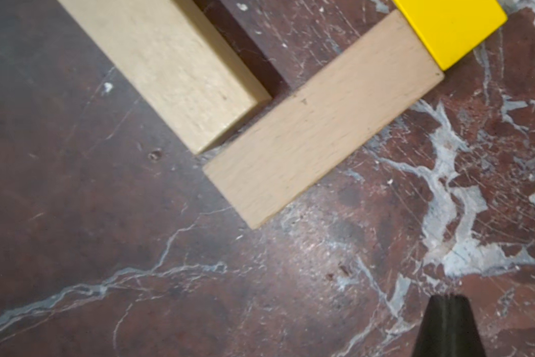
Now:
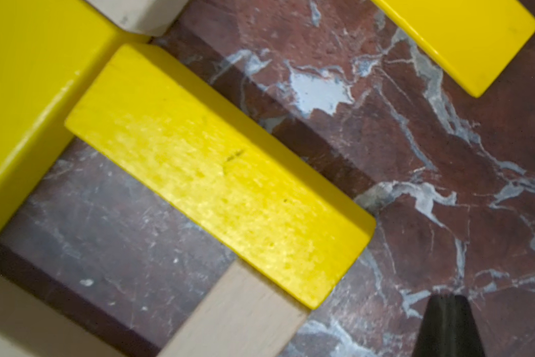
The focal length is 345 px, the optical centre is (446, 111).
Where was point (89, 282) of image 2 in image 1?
[244, 7]
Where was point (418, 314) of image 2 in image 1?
[512, 121]
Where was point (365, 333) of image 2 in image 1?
[463, 125]
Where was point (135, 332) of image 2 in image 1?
[271, 64]
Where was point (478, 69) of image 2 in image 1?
out of view
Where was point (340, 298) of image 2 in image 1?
[449, 86]
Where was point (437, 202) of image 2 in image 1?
out of view
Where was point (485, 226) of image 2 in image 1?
out of view
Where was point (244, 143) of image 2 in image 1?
out of view
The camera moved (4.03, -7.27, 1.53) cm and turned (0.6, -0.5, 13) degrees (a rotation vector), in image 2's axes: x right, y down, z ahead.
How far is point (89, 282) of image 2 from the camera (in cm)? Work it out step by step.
Same point in image 1: (244, 7)
Lens distortion: small, but non-square pixels can throw off triangulation
Depth ~ 11.9 cm
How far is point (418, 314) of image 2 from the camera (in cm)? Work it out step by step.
Same point in image 1: (512, 121)
Lens distortion: small, but non-square pixels can throw off triangulation
Depth ~ 13.0 cm
